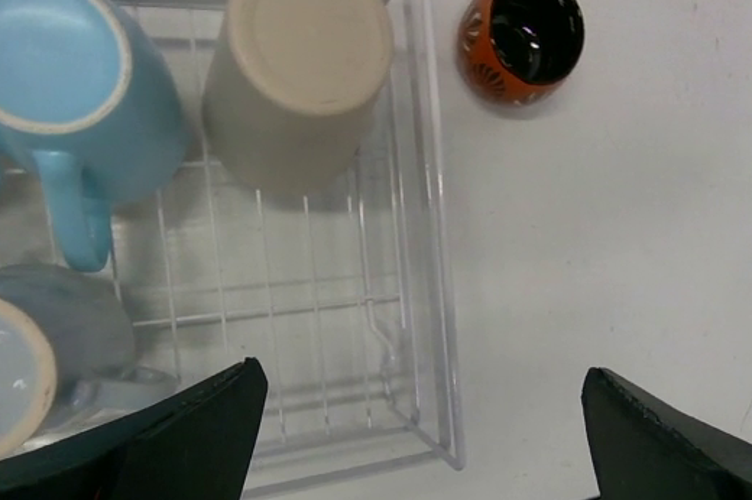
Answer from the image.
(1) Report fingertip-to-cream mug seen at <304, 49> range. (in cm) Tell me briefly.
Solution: The gap is 13.1 cm.
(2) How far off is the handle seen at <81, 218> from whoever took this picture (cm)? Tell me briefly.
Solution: I'd estimate 23.3 cm.
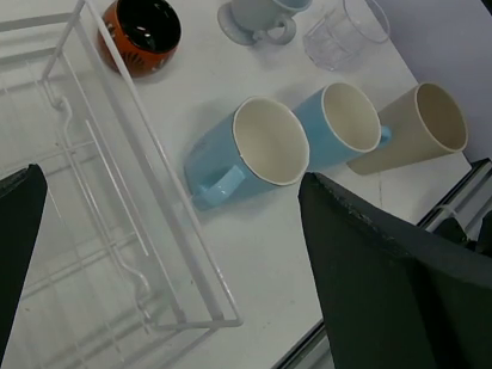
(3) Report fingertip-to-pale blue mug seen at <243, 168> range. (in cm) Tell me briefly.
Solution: The gap is 24.2 cm.
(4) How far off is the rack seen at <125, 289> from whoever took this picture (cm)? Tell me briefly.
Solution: I'd estimate 40.9 cm.
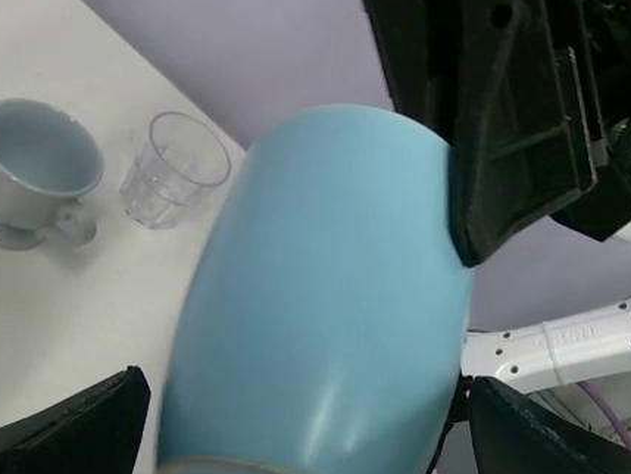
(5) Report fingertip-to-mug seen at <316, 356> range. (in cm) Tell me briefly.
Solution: The gap is 3.2 cm.
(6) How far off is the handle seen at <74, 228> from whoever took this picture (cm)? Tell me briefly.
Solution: I'd estimate 43.1 cm.
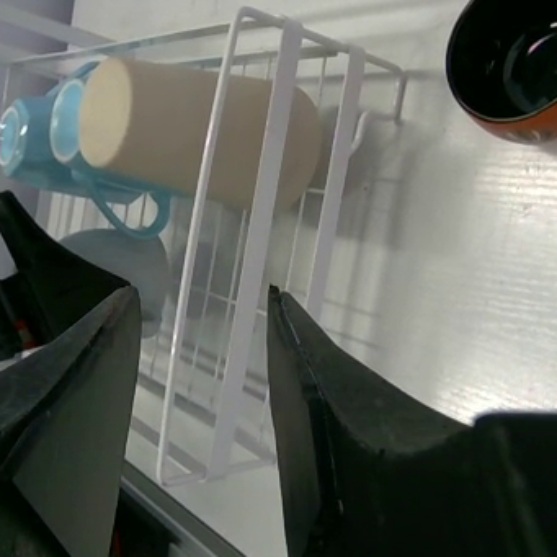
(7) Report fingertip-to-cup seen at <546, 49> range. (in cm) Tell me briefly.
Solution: The gap is 26.2 cm.
